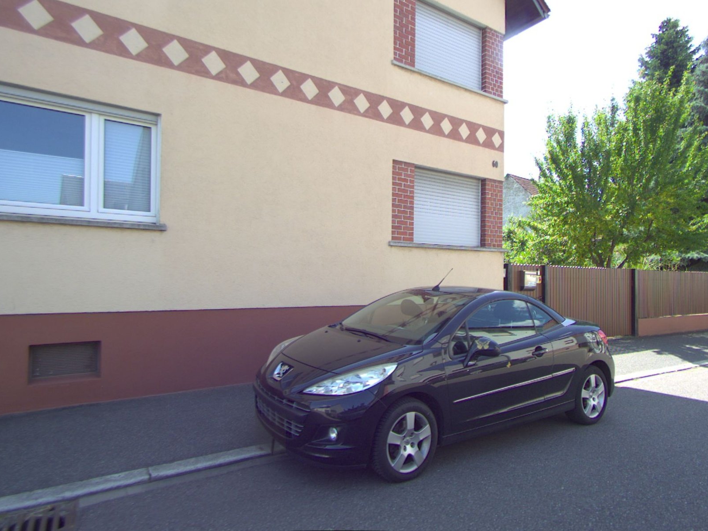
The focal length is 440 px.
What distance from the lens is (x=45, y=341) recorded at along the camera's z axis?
15.0 feet

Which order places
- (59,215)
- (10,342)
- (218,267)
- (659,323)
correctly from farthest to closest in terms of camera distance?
(659,323) > (218,267) > (59,215) > (10,342)

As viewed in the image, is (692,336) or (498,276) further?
(692,336)

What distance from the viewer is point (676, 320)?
41.5ft

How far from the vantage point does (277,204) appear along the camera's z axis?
5940 millimetres

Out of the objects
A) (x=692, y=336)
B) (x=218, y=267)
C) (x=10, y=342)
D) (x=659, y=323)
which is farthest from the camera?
(x=659, y=323)

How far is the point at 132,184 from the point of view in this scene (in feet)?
16.8

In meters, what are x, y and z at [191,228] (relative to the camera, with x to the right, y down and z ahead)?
(-1.99, -0.43, 5.30)

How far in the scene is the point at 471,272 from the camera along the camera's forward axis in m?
8.13

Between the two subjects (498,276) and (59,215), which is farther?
(498,276)

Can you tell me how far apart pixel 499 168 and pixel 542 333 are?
5076mm

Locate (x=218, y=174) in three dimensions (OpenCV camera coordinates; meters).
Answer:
(-1.72, -1.11, 5.47)

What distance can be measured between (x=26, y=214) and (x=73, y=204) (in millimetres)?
477

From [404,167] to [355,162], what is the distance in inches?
38.0

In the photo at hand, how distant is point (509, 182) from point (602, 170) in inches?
1032

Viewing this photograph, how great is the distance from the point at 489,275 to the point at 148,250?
6.05 meters

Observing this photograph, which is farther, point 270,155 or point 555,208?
point 555,208

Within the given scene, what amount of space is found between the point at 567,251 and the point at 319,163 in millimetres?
9587

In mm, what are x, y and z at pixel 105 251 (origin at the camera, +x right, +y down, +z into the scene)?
(-2761, -148, 4754)

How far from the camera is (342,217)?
258 inches

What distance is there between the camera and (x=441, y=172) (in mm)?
7951

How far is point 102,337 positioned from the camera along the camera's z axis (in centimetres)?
470

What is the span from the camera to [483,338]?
356 centimetres
